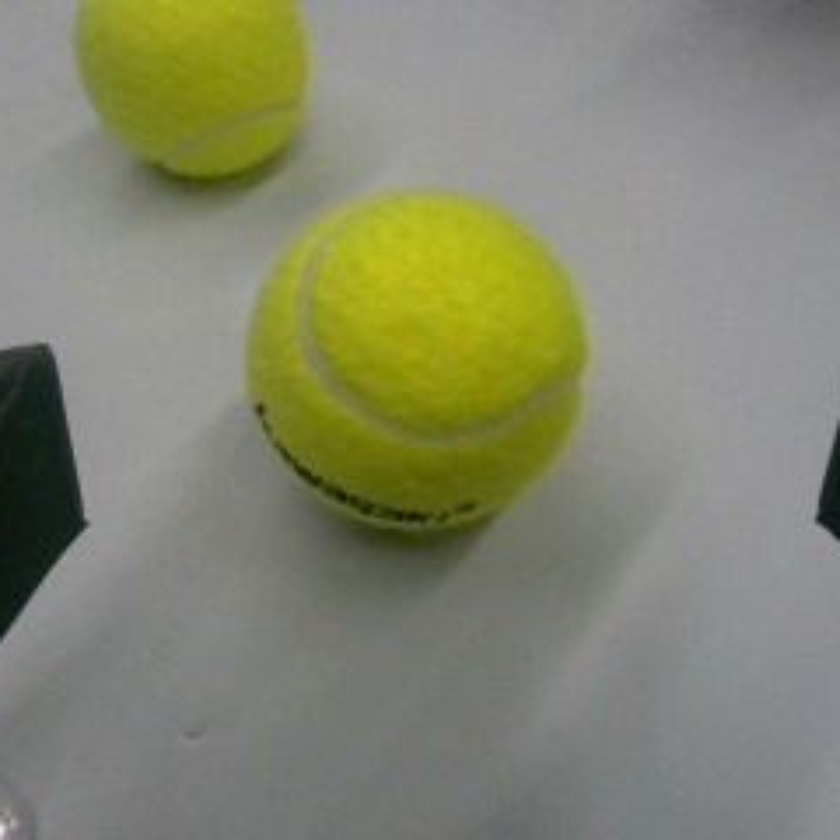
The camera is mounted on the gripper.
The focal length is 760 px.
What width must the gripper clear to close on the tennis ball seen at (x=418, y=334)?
About 2.4 inches
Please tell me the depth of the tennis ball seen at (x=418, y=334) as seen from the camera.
About 4.7 inches
